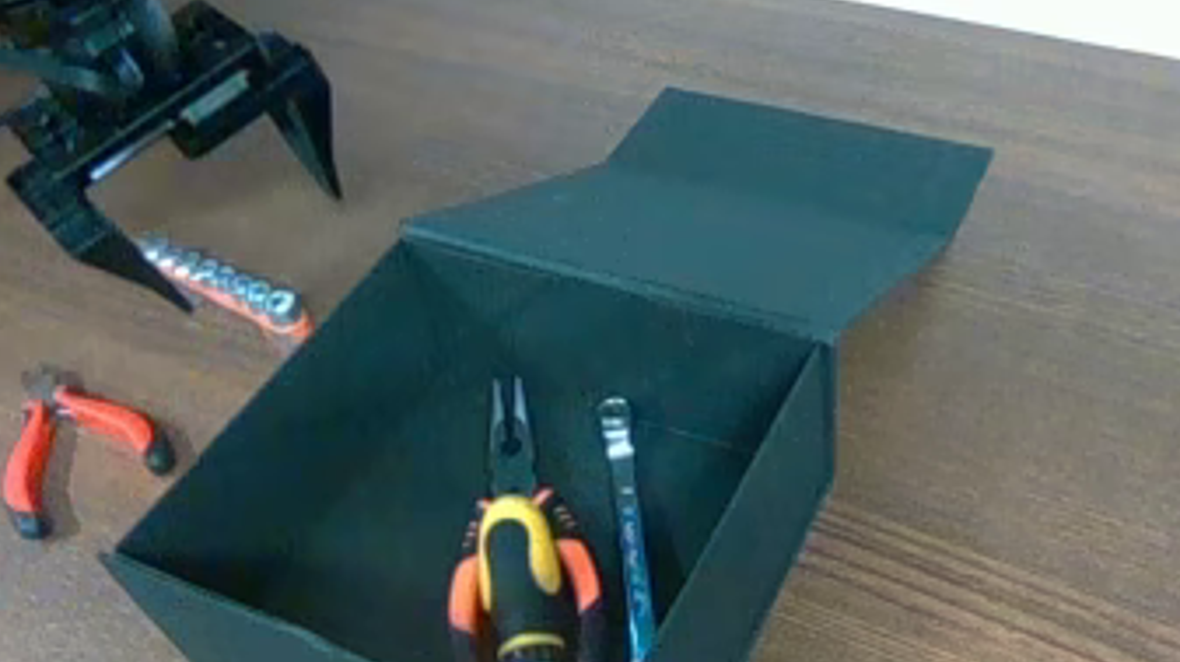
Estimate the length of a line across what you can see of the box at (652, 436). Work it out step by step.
Actual span ≈ 21.2 cm
Endpoints: (354, 291), (813, 515)
Span in the image = √((813 − 354)² + (515 − 291)²) = 511 px
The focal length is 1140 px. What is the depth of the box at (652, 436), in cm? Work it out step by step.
Depth = focal length × actual span / span in the image = 1140 × 21.2 / 511 = 47.3 cm
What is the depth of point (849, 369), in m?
0.531
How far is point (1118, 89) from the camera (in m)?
0.659
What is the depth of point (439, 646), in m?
0.448
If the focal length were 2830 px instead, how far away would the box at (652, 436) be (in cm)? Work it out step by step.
Depth = focal length × actual span / span in the image = 2830 × 21.2 / 511 = 117.4 cm
